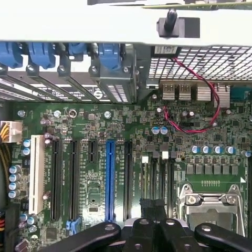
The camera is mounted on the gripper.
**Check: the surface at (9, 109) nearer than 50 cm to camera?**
yep

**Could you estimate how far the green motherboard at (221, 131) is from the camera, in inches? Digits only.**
9.3

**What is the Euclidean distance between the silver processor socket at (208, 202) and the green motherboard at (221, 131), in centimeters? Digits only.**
8.3

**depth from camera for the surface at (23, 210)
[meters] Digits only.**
0.243

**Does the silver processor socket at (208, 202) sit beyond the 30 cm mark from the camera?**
nope

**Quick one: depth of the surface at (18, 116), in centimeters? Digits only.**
25.2

